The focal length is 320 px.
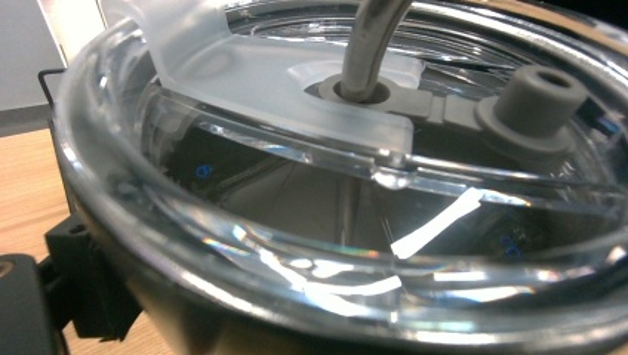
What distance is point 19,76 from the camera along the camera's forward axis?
4.386 ft

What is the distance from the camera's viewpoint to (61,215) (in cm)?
30.2

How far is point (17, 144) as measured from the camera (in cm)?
37.6

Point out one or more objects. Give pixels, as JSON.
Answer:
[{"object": "lid", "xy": [311, 222]}, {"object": "metal straw", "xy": [371, 45]}]

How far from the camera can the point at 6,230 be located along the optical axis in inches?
11.23

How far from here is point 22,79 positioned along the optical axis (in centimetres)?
134.6

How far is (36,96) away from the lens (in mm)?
1417

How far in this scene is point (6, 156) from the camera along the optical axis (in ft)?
1.18
